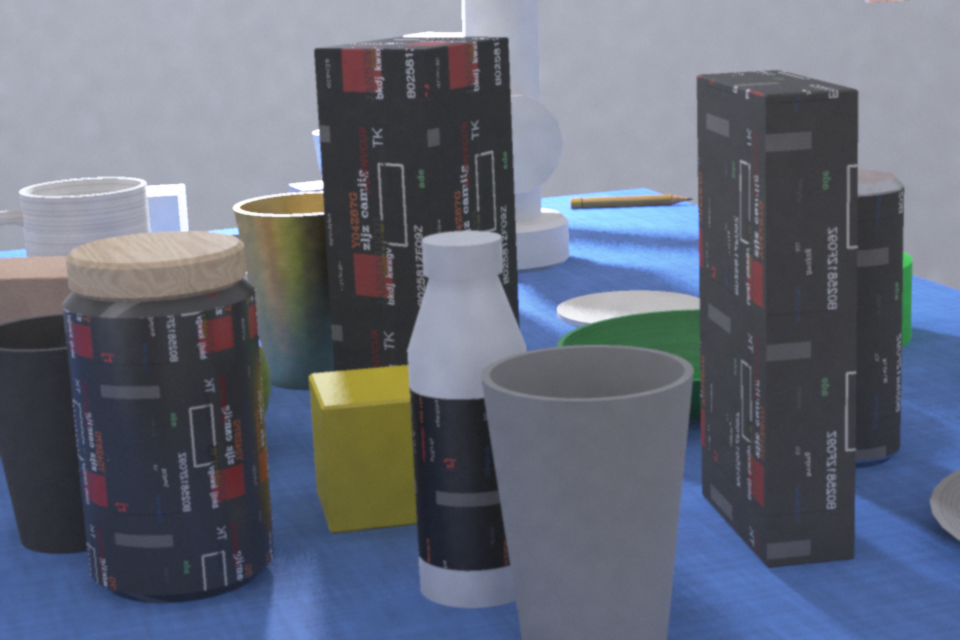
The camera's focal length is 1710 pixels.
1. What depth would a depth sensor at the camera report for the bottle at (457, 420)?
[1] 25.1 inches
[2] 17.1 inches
1
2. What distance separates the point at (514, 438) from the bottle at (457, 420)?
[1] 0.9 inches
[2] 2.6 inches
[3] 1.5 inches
2
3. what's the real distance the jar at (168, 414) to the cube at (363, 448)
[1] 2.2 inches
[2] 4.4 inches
2
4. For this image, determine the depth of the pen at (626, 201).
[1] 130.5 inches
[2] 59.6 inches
2
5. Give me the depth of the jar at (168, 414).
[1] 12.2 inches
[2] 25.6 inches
2
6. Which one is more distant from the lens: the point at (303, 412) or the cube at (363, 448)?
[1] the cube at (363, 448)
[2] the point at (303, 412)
2
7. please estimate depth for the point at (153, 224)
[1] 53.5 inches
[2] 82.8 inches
1
